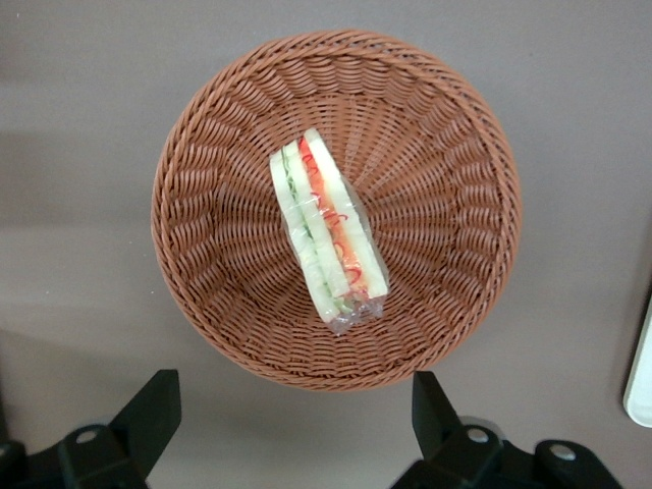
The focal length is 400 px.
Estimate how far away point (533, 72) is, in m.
0.331
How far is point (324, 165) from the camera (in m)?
0.290
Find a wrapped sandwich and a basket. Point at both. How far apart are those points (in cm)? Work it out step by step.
Wrapped sandwich: pixel (327, 239), depth ≈ 26.7 cm
Basket: pixel (205, 195), depth ≈ 34.1 cm
Gap in the image plane ≈ 11.3 cm
Depth gap = 34.1 − 26.7 = 7.4 cm
Straight-line distance = √(gap in the image plane² + depth gap²) = √(11.3² + 7.4²) = 13.5 cm
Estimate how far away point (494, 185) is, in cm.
30.5
